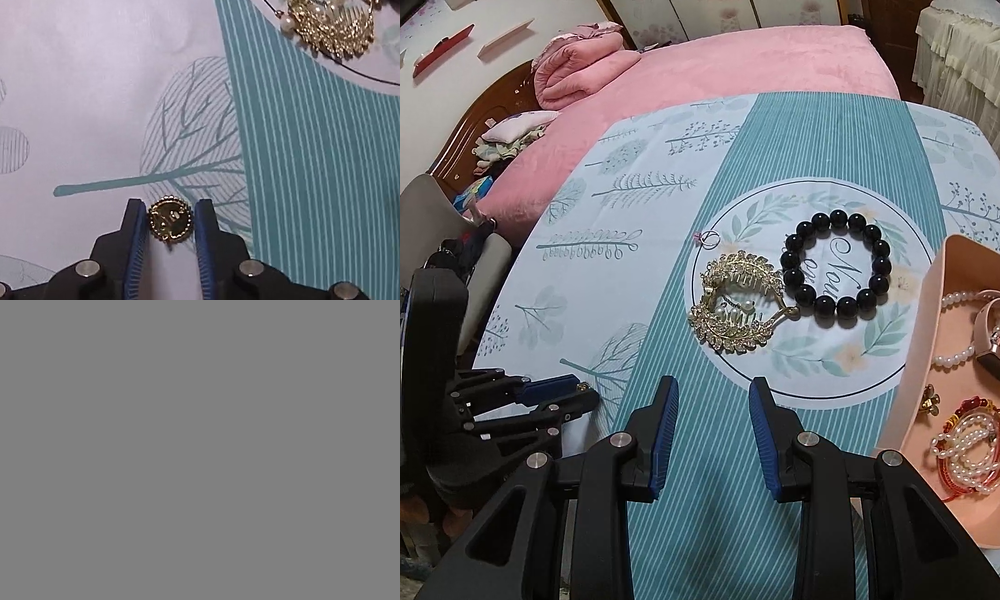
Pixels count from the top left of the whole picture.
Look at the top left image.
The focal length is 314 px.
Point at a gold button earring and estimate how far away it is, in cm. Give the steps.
Pixel: (169, 218)
Edge pixels: (166, 195), (175, 244)
Size in the image = sqrt((175 - 166)^2 + (244 - 195)^2) = 50 px
Real size ≈ 2.2 cm
Distance from the camera = focal length * real size / size in the image = 314 * 2.2 / 50 = 13.8 cm
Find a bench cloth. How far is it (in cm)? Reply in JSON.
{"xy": [57, 47], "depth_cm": 14.8}
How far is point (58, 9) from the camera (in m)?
0.153
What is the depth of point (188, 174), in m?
0.137
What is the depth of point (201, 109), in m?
0.143
